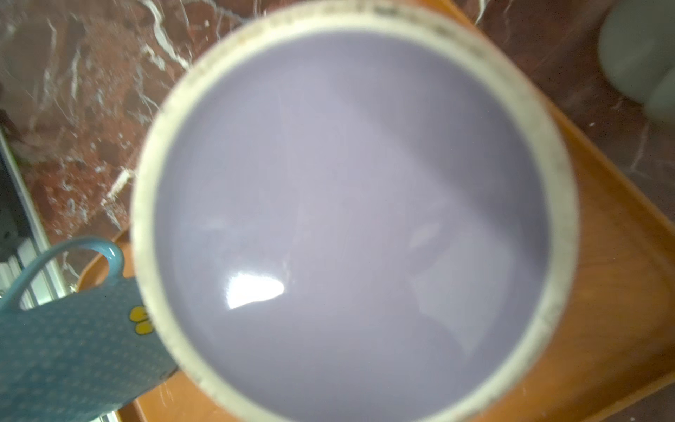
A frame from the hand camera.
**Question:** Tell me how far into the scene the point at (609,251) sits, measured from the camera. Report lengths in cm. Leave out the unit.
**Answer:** 13.3

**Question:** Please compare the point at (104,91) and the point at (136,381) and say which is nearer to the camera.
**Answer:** point at (136,381)

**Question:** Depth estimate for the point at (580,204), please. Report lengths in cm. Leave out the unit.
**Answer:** 13.7

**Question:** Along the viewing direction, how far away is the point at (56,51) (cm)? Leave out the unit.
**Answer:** 26.6

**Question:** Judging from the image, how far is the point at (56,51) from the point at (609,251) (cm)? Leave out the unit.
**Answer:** 51.7

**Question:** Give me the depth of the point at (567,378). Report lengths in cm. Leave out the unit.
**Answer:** 13.4

